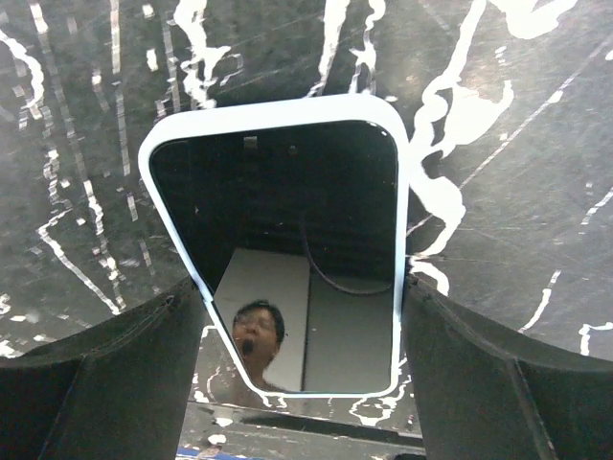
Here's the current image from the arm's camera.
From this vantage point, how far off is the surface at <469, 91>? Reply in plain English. The distance between the lens and the surface at <469, 91> is 10.2cm.
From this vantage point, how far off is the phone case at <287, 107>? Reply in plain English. The distance between the lens and the phone case at <287, 107> is 9.8cm.
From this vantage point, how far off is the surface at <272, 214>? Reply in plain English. The distance between the lens and the surface at <272, 214> is 11.9cm.
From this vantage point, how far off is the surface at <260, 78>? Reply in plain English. The distance between the lens and the surface at <260, 78> is 10.4cm.
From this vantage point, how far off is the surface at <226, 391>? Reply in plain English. The distance between the lens and the surface at <226, 391> is 22.3cm.
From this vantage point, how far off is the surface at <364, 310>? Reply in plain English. The distance between the lens and the surface at <364, 310> is 14.5cm.
